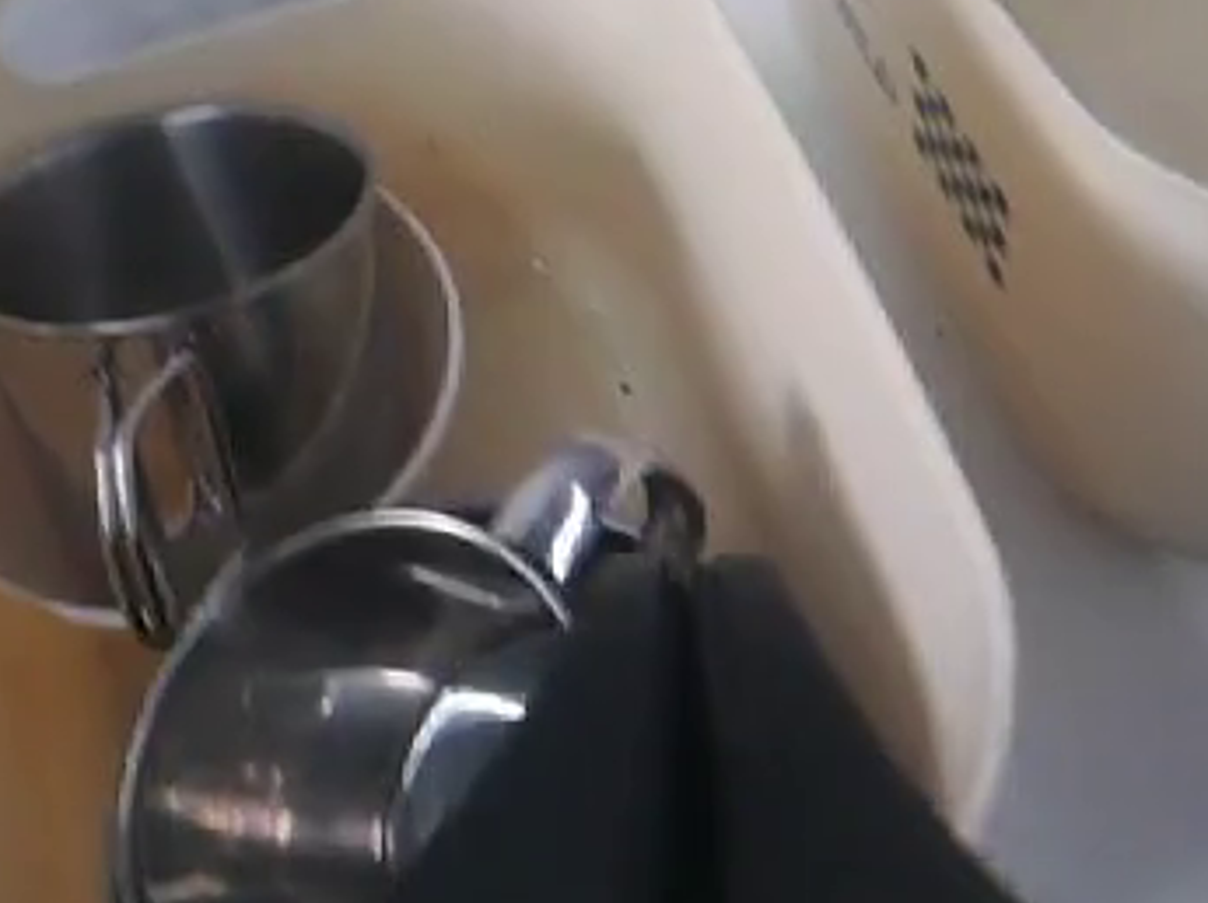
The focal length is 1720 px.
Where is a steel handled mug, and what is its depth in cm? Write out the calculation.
Pixel: (159, 281)
Edge pixels: (33, 434), (373, 253)
Size in pixels = √((373 - 33)² + (434 - 253)²) = 385 px
Actual size ≈ 7.3 cm
Distance = focal length · actual size / size in pixels = 1720 · 7.3 / 385 = 32.6 cm
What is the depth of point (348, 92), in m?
0.40
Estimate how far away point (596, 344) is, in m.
0.42
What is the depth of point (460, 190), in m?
0.43
